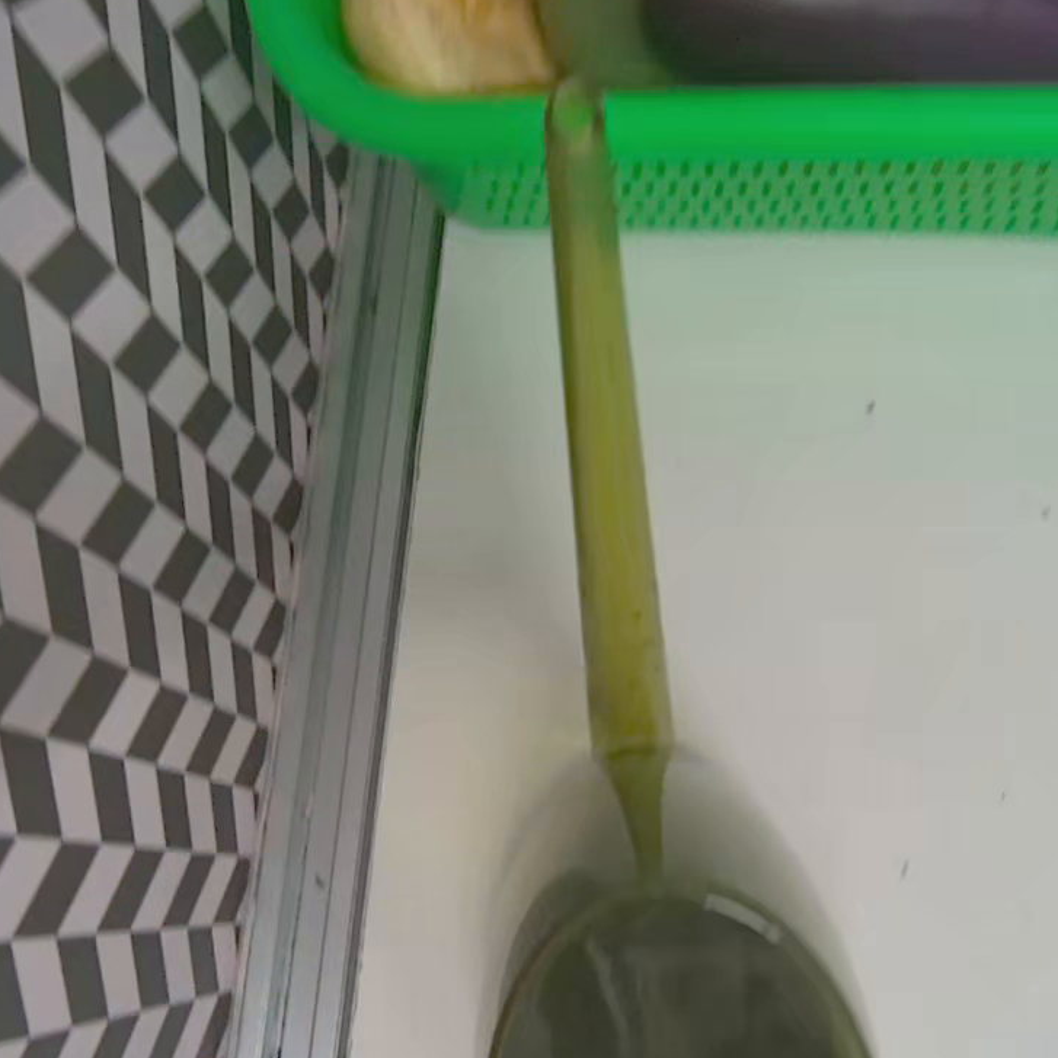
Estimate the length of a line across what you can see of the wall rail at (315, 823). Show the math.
Actual span ≈ 4.3 cm
Edge pixels: (264, 817), (373, 831)
Span in the image = √((373 - 264)² + (831 - 817)²) = 110 px
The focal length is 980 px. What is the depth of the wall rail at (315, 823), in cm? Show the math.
Depth = focal length · actual span / span in the image = 980 · 4.3 / 110 = 38.3 cm
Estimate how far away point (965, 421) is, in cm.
33.3
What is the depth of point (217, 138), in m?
0.31
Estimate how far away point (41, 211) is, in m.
0.24
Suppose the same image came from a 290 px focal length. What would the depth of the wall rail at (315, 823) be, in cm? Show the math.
Depth = focal length · actual span / span in the image = 290 · 4.3 / 110 = 11.3 cm
